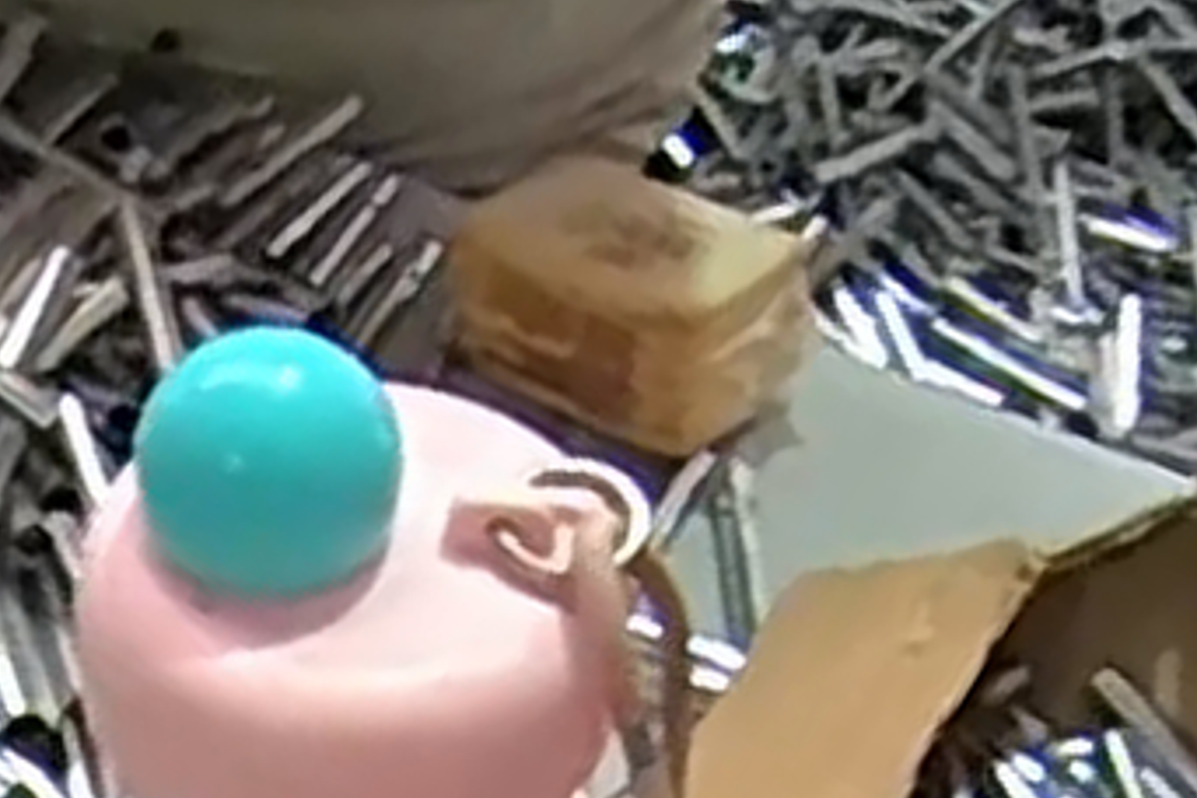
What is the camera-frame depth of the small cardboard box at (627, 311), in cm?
65.6
